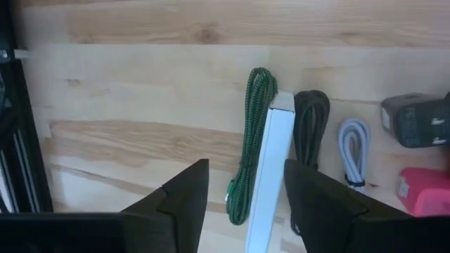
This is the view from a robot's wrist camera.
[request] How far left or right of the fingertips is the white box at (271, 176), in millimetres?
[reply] About 19 mm right, I think.
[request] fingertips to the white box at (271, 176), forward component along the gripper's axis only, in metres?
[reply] 0.034 m forward.
